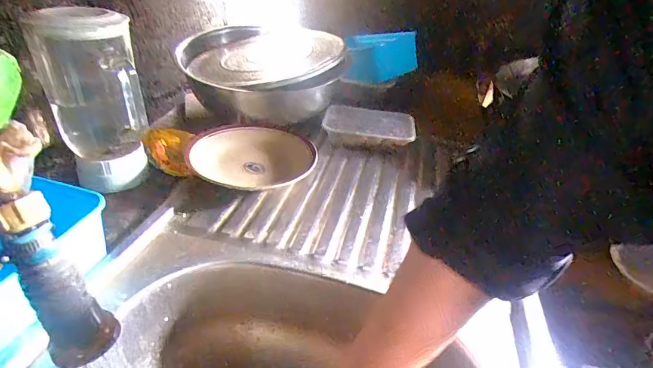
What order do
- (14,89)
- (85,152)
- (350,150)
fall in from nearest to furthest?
(14,89) < (85,152) < (350,150)

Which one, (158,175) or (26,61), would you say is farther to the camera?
(158,175)

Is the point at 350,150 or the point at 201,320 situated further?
the point at 350,150

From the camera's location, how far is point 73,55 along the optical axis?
20.08 inches

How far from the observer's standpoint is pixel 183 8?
2.948 feet

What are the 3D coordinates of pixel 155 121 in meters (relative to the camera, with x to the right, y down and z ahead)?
(-0.335, -0.122, 0.797)

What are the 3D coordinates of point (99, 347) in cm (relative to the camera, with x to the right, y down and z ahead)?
(-14.4, 10.4, 25.9)

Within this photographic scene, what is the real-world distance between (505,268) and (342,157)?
420mm

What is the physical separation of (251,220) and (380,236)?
0.178 meters

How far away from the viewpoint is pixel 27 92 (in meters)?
0.547

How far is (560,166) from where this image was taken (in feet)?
0.971

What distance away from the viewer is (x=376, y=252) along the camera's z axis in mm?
529

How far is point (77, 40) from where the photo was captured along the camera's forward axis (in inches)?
19.51

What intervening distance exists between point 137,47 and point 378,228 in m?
0.599

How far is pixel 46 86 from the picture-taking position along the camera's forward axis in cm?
53.3

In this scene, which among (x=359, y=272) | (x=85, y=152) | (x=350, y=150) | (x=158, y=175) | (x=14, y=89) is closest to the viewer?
(x=14, y=89)

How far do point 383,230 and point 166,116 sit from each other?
52.1cm

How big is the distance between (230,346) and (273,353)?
0.186ft

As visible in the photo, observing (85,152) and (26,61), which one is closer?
(26,61)

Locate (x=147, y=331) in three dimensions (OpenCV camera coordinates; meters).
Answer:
(-0.207, 0.170, 0.470)

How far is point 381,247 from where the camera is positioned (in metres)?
0.539

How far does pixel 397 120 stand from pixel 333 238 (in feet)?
1.179

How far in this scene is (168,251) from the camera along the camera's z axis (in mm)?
502
